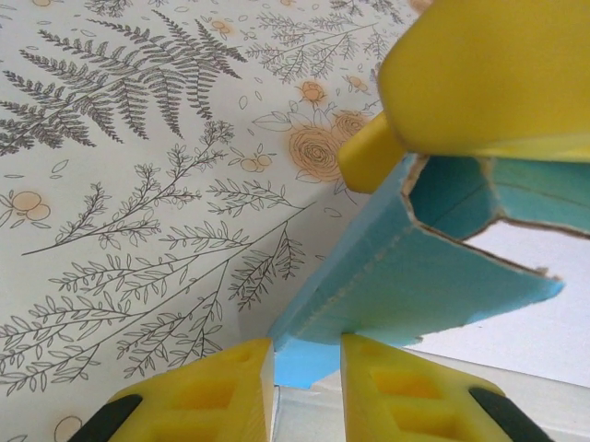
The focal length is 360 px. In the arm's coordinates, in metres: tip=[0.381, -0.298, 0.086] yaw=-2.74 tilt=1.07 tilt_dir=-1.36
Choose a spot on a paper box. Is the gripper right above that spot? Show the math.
Paper box: at (400, 280)
Going straight down, the gripper lands at: (305, 352)
Gap right in the picture ~ 0.004 m
Gap up in the picture ~ 0.004 m
Picture right, in the arm's axes = (cos(yaw), sin(yaw)) = (cos(-2.74), sin(-2.74)) = (-0.920, -0.391)
Picture up, in the arm's axes = (-sin(yaw), cos(yaw)) = (0.391, -0.920)
Move = gap right * picture right + gap up * picture up = 0.004 * (-0.920, -0.391) + 0.004 * (0.391, -0.920) = (-0.002, -0.005) m
Goal = tip + move = (0.381, -0.298) + (-0.002, -0.005) = (0.379, -0.303) m
Length of the move = sqrt((-0.002)**2 + (-0.005)**2) = 0.005 m
Lined up (within 0.02 m)? 0.005 < 0.02, so yes
